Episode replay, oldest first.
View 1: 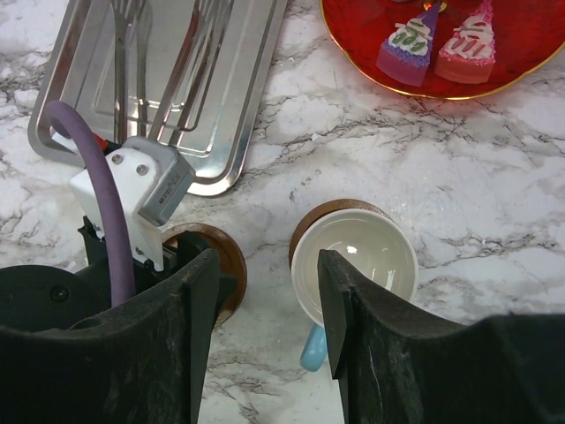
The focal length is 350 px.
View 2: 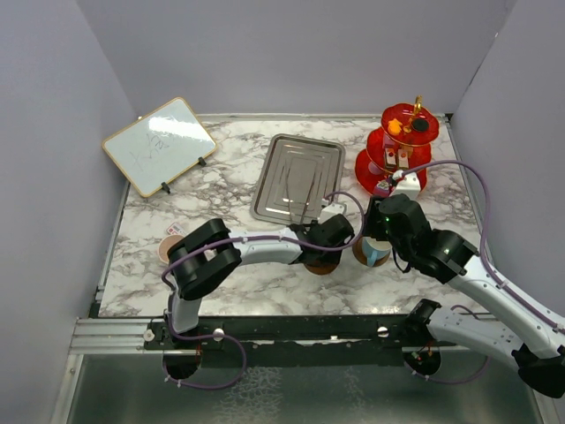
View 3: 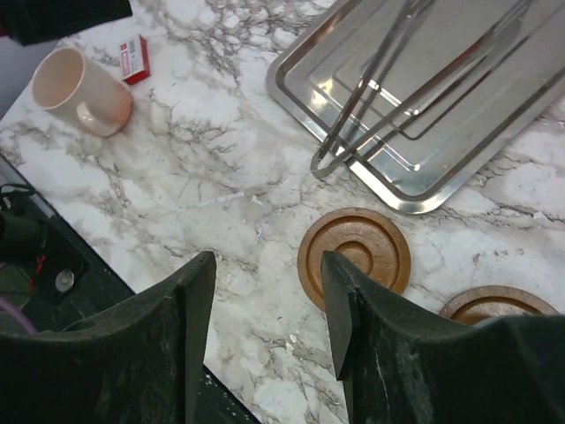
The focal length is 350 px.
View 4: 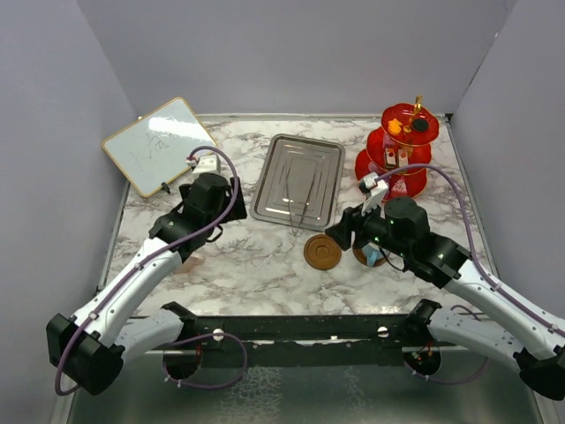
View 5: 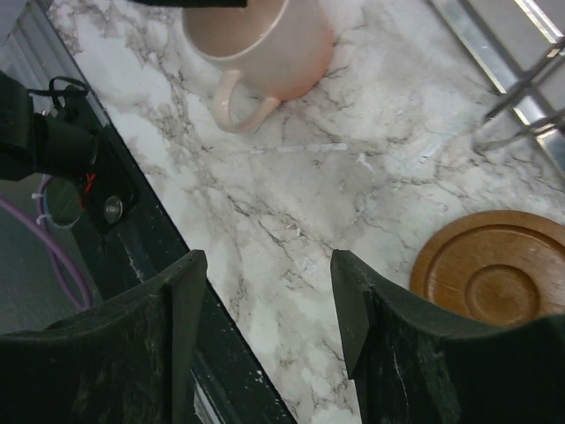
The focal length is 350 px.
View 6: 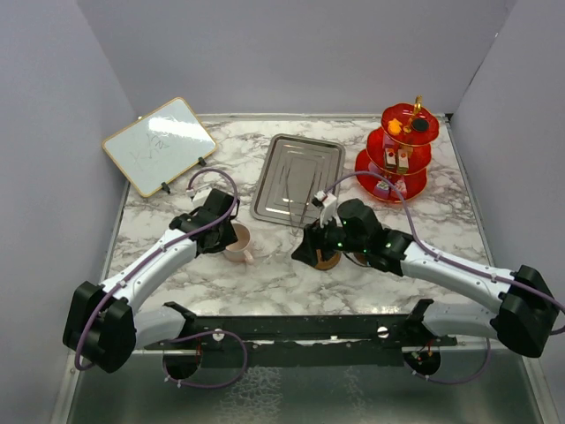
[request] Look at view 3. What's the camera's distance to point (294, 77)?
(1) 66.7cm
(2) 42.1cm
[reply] 2
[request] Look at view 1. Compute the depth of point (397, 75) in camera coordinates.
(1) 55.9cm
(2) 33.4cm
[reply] 2
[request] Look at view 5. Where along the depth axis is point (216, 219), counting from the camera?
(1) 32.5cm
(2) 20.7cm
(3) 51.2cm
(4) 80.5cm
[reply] 1
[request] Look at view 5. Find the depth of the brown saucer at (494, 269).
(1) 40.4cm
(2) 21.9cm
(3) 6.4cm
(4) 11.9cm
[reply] 2
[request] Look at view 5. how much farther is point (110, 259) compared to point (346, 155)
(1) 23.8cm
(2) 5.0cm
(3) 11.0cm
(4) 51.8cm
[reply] 3
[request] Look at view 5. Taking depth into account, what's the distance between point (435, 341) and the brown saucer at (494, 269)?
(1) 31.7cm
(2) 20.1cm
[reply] 2
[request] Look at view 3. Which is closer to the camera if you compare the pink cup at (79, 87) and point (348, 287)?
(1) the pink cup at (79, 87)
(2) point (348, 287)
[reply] 2
